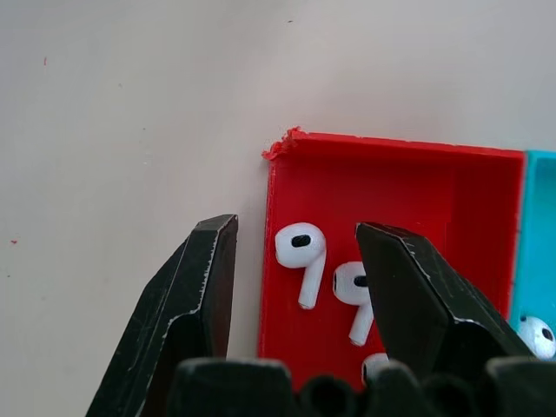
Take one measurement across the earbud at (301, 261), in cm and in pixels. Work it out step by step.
Physical size ≈ 2.8 cm
Endpoints: (298, 223), (306, 308)
Size in pixels = √((306 − 298)² + (308 − 223)²) = 85 px
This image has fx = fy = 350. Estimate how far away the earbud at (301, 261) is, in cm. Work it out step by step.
Depth = focal length × physical size / size in pixels = 350 × 2.8 / 85 = 11.5 cm
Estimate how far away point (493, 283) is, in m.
0.105
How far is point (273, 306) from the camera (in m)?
0.118
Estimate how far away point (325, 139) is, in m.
0.094
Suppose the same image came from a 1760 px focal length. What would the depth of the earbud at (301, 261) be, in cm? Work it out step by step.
Depth = focal length × physical size / size in pixels = 1760 × 2.8 / 85 = 58.0 cm
